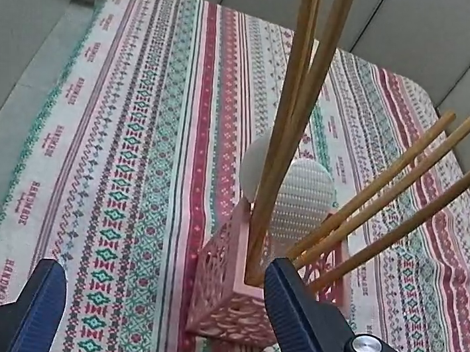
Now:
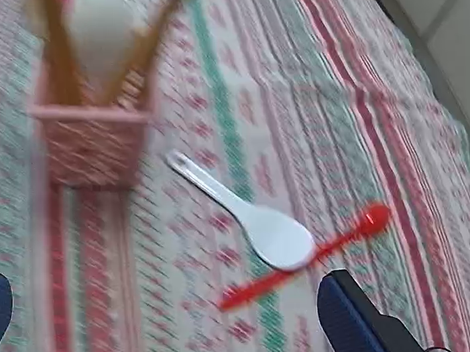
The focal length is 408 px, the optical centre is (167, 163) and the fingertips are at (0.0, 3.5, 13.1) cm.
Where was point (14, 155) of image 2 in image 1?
[147, 288]
